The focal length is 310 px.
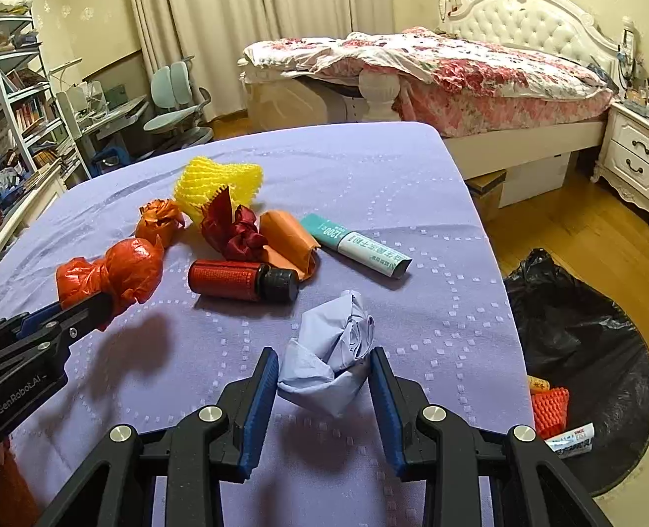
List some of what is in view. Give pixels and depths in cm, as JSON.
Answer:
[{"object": "crumpled pale blue paper wad", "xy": [333, 357], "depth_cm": 10.8}]

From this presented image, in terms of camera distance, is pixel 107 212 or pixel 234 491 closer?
pixel 234 491

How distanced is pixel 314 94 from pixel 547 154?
101.0 centimetres

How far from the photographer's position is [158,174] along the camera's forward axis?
15.32 inches

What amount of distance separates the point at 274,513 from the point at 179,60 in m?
2.965

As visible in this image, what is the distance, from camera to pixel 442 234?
20.3 centimetres

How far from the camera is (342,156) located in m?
0.318

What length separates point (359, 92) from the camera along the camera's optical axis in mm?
627

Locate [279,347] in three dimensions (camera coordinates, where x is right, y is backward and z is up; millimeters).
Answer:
(-24, -159, -45)

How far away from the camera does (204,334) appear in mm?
172

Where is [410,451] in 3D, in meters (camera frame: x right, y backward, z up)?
(0.021, -0.062, -0.046)

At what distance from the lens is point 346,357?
0.348ft

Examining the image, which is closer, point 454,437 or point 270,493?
point 454,437

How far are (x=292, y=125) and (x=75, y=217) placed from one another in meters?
1.156

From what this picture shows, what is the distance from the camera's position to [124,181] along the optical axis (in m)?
0.411

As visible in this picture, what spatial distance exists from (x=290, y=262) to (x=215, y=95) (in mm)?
2897

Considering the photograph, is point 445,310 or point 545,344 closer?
point 445,310

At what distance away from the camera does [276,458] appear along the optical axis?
0.114 meters
